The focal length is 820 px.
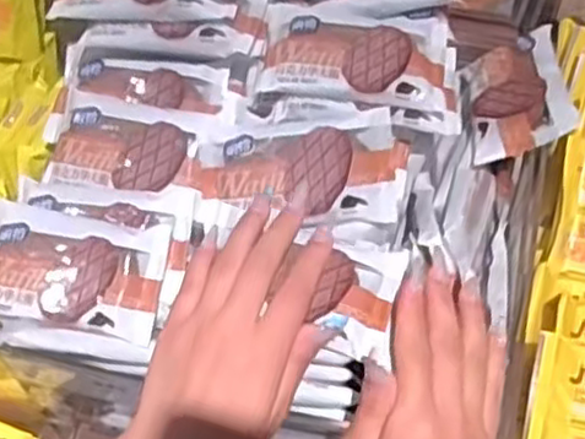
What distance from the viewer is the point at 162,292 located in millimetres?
456

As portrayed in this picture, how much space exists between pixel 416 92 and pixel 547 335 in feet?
0.52

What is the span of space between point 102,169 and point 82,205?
0.03 metres

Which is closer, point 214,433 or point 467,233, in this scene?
point 214,433

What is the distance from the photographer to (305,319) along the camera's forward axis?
428mm

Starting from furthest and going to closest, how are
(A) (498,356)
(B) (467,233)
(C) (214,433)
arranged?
(B) (467,233), (A) (498,356), (C) (214,433)

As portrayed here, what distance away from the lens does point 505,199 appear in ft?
1.81

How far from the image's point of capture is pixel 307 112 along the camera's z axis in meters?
0.48

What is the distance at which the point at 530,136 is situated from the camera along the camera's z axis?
20.11 inches

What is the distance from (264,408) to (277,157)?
0.14 metres

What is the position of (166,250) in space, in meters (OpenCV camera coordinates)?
(-0.071, 0.017, 0.455)

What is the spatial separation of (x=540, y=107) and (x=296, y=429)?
0.993ft

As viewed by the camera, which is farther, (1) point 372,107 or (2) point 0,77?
(2) point 0,77

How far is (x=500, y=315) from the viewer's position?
1.634ft

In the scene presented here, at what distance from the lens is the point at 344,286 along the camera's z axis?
0.44m

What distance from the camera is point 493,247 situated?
0.53m

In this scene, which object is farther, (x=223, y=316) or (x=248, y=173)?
(x=248, y=173)

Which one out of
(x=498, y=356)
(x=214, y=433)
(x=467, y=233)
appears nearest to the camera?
(x=214, y=433)

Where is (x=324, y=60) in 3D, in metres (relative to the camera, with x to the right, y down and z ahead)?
(0.018, -0.092, 0.474)

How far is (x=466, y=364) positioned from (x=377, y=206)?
0.11m

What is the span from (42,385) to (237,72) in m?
0.29

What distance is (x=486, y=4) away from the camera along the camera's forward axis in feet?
1.93

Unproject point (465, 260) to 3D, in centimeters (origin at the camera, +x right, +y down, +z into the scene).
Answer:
(10.4, 2.5, 49.7)
